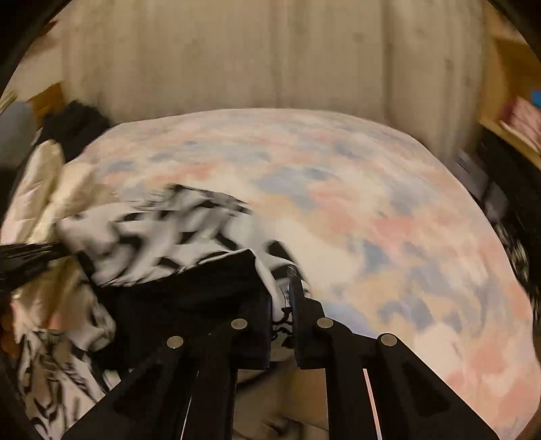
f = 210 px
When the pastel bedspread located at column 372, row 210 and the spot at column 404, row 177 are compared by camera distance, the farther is the spot at column 404, row 177.
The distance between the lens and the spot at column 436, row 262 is 26.0 cm.
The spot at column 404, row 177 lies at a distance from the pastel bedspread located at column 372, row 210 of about 18.5 cm.
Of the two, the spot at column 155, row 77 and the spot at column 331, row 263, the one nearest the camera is the spot at column 331, row 263.
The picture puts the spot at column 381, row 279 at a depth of 24.9 cm.
